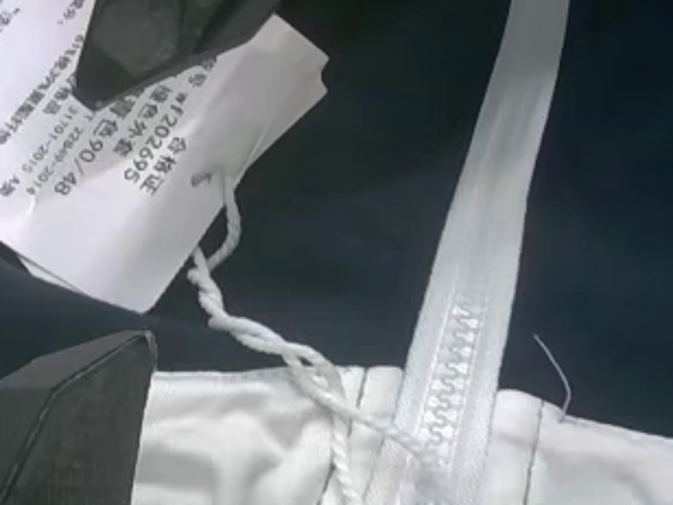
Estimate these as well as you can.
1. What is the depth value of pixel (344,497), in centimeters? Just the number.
11.9
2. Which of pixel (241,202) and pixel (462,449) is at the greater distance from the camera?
pixel (241,202)
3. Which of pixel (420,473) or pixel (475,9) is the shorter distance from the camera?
pixel (420,473)
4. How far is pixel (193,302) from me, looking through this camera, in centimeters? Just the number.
14.9
